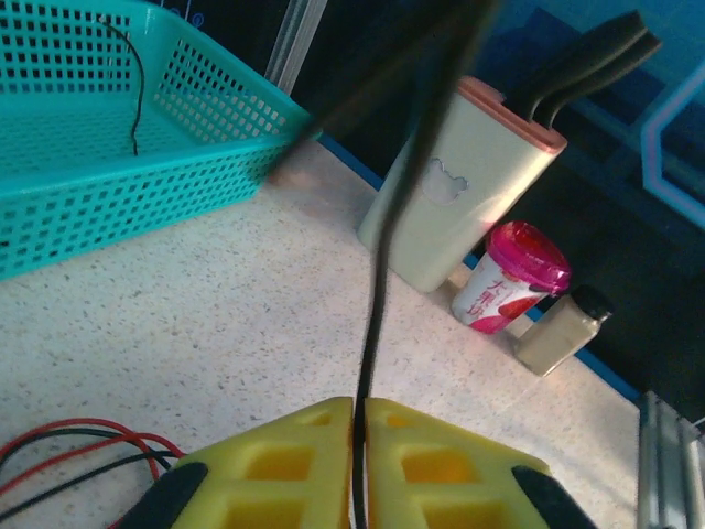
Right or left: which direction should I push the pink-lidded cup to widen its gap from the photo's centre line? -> right
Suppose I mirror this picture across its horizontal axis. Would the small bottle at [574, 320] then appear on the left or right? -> right
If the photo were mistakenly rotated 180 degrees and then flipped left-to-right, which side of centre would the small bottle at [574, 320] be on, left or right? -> right
